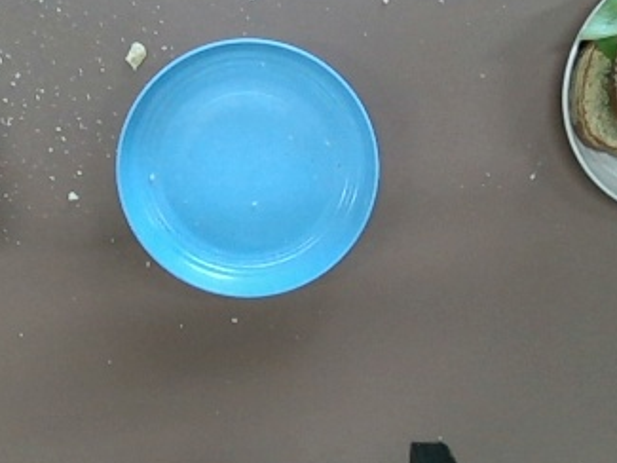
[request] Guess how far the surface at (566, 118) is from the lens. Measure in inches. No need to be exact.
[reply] 22
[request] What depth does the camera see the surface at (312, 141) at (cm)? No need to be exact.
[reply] 57
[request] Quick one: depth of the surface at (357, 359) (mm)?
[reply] 620
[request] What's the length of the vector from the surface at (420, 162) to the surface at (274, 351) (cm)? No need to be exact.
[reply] 19
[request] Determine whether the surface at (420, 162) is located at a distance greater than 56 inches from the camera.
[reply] No
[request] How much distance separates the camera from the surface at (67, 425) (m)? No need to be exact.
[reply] 0.61
